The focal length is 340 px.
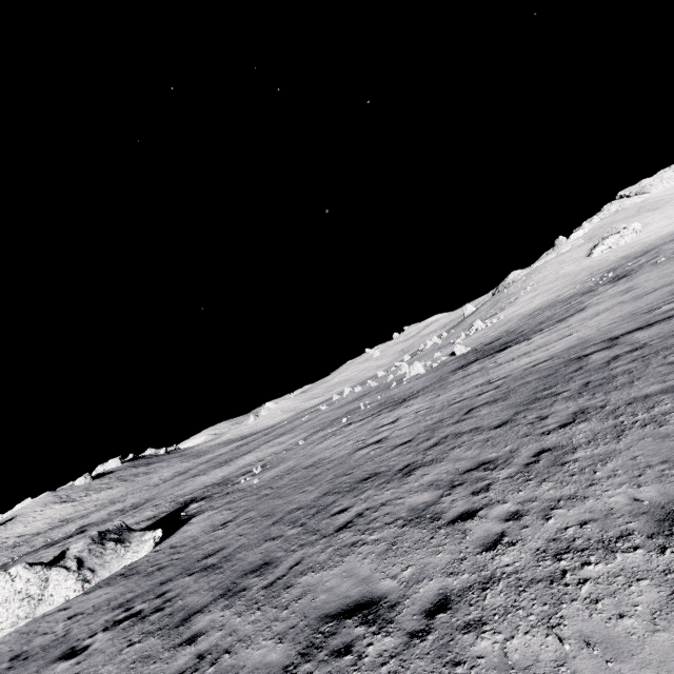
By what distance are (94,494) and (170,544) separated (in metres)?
67.9

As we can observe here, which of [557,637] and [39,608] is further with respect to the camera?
[39,608]

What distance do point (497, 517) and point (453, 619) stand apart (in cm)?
202

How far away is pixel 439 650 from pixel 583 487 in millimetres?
3348

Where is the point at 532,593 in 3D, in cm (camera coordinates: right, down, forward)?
(230, 302, 396)

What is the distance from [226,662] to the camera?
5.38 meters

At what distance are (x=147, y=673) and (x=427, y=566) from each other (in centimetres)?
559

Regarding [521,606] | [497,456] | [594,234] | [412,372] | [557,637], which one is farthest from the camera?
[594,234]

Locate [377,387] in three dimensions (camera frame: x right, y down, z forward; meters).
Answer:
(6.00, 7.40, 49.88)

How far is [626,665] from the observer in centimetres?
288

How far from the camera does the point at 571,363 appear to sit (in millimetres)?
12547

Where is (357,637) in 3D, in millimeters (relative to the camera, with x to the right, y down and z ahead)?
(280, 4098, 4594)

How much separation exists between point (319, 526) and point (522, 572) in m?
5.86

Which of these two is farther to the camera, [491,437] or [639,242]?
[639,242]

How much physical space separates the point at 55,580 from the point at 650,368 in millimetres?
22484

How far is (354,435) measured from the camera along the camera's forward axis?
65.7ft

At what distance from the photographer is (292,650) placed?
4.95m

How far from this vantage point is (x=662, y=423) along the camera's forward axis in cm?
596

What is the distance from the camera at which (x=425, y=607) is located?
453 cm

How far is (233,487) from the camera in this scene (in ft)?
79.5

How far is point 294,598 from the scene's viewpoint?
6.22 metres

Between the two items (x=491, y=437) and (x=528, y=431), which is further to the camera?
(x=491, y=437)

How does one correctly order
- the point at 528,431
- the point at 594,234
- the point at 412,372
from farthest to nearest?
1. the point at 594,234
2. the point at 412,372
3. the point at 528,431
